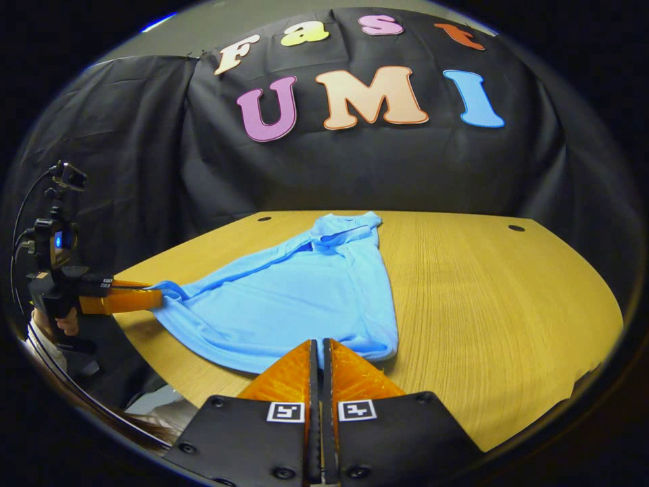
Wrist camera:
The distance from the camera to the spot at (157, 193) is 0.77 m.
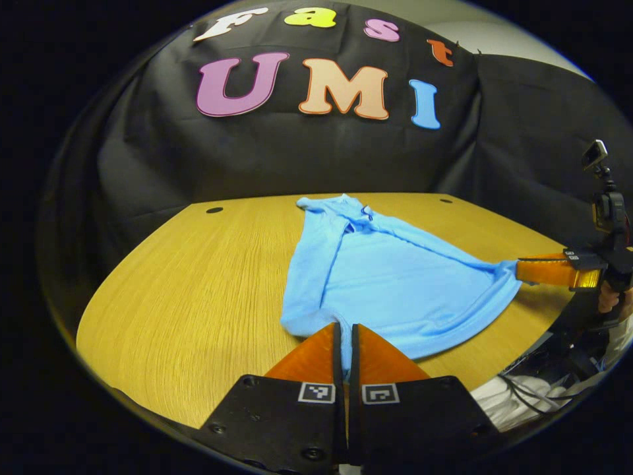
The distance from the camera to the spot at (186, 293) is 0.24 m.
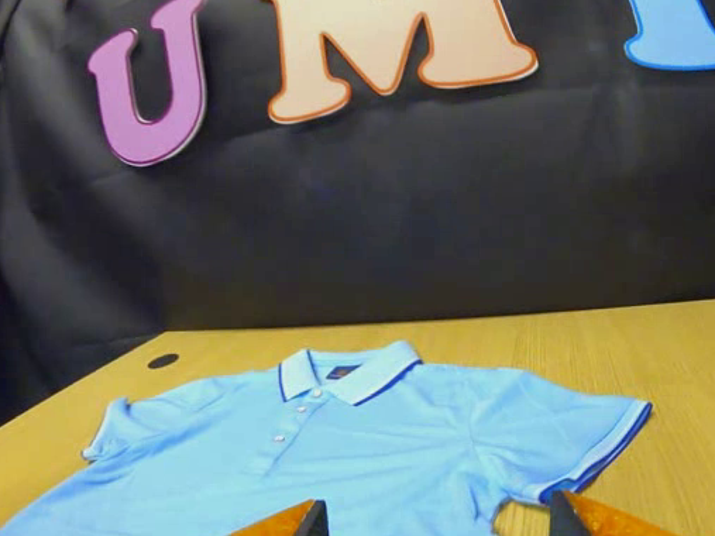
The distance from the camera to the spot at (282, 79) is 0.59 m.
